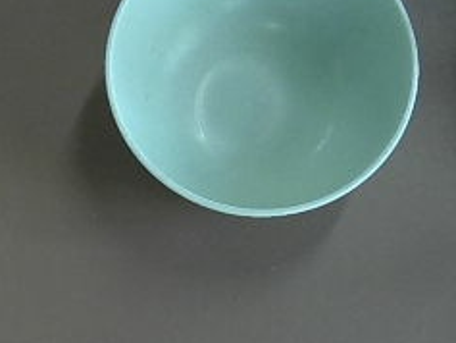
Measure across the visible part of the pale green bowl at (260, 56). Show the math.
Real size ≈ 13.3 cm
Opposite edges: (106, 67), (416, 67)
Apparent size = 416 - 106 = 310 px
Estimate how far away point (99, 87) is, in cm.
44.3
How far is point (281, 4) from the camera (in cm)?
41.8
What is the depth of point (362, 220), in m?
0.428
